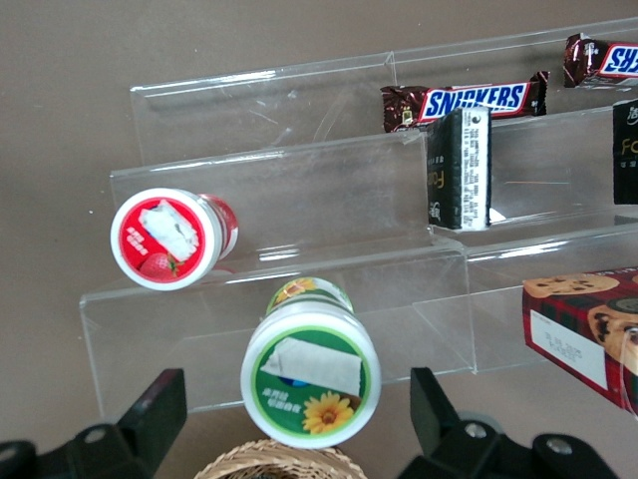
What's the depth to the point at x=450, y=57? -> 365 millimeters
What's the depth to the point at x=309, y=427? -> 144 millimeters
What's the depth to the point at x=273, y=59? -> 359 millimeters
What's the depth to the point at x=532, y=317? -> 218 millimeters
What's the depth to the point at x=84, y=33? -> 351 millimeters
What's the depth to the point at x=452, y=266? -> 232 millimeters
